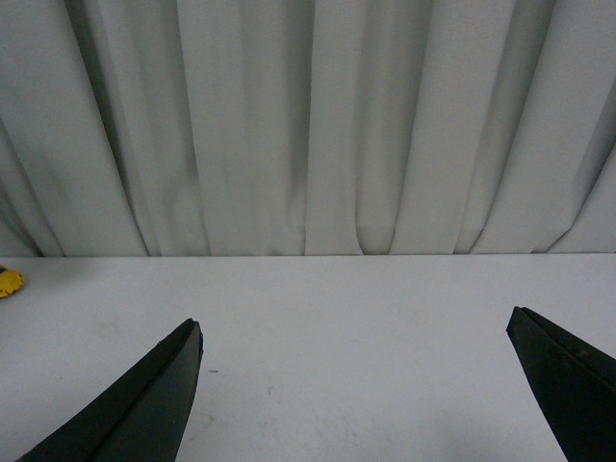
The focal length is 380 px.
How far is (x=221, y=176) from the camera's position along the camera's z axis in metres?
0.482

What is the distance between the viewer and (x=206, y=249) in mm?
571

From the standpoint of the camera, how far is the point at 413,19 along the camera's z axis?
391 millimetres

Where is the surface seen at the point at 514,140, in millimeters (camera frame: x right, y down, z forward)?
(251, -116, 463)

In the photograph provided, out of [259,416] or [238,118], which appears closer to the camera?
[259,416]

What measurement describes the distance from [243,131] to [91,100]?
0.176m

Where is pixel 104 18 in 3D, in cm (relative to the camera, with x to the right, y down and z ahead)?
(-20.2, -21.6, 37.7)

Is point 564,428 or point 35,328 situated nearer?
point 564,428

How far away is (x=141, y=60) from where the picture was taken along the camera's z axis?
40.8 cm

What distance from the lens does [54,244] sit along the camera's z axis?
0.563 m

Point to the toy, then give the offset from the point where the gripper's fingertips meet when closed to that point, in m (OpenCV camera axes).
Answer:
[8,281], offset (-0.399, 0.037, 0.395)

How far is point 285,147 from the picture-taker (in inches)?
18.37

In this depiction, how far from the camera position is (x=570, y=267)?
556 millimetres

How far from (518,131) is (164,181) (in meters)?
0.443

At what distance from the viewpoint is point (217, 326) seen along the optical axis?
17.95 inches

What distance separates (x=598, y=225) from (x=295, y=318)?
450 mm

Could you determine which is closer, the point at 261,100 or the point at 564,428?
the point at 564,428

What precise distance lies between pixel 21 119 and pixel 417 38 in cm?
45.3
